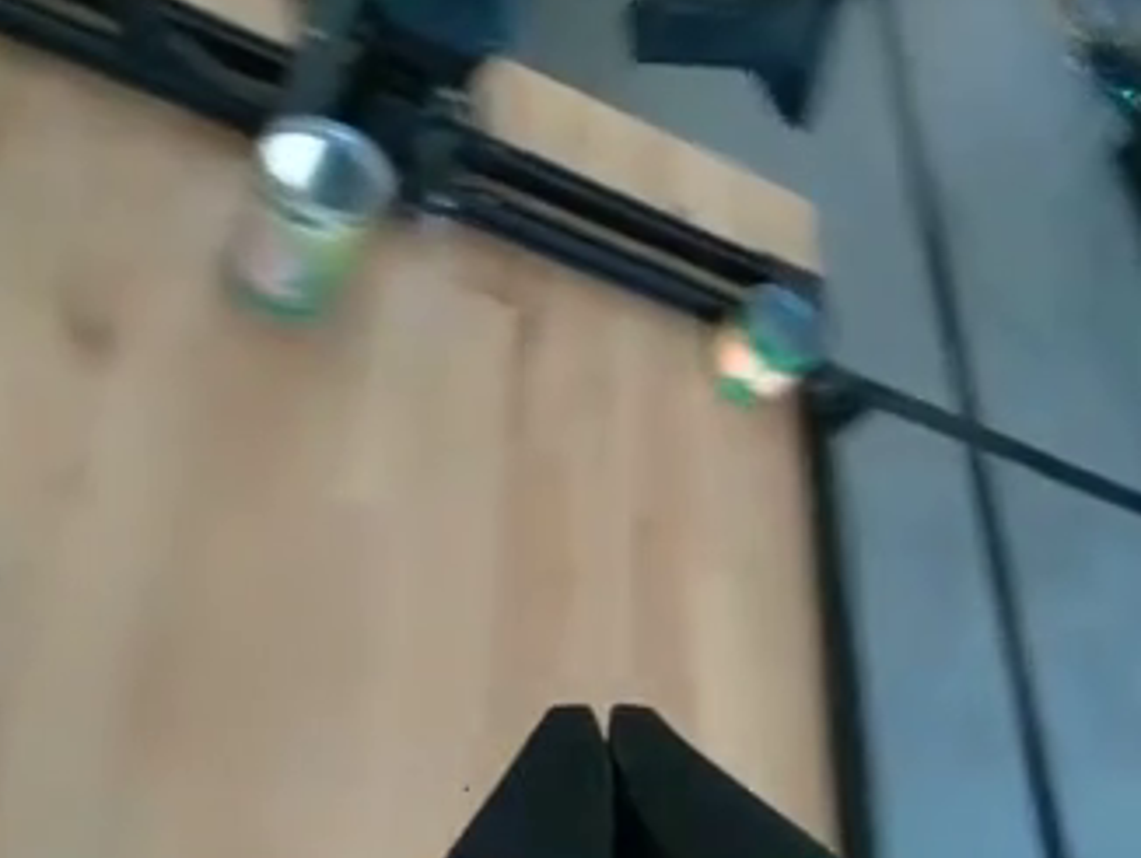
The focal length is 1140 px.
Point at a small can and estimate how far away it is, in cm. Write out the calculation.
Pixel: (323, 190)
Endpoints: (256, 306), (345, 127)
Apparent size = √((345 - 256)² + (306 - 127)²) = 200 px
True size ≈ 11.3 cm
Depth = focal length · true size / apparent size = 1140 · 11.3 / 200 = 64.4 cm
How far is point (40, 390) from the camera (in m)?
0.597
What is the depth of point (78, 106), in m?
0.689
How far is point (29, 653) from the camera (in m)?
0.537
